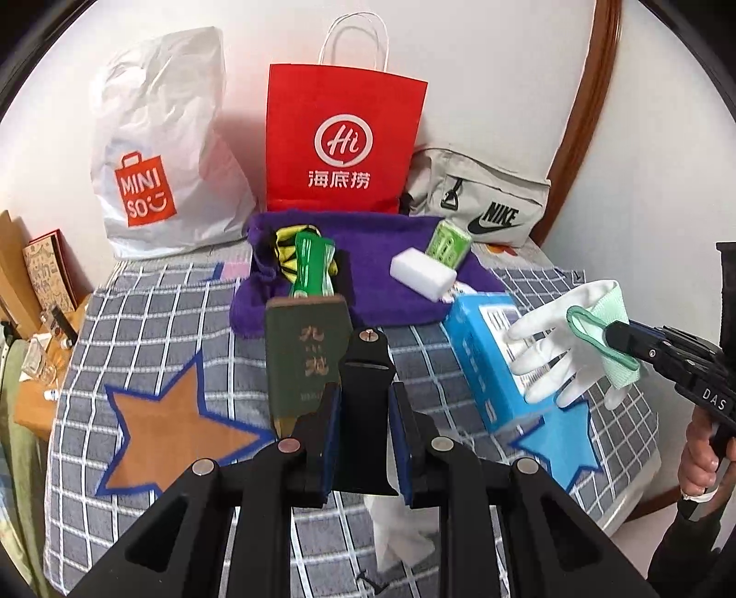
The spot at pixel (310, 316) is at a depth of 0.250 meters.
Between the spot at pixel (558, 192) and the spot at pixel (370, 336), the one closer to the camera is the spot at pixel (370, 336).
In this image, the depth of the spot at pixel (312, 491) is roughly 0.065 meters.
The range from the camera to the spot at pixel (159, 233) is 0.303 meters.
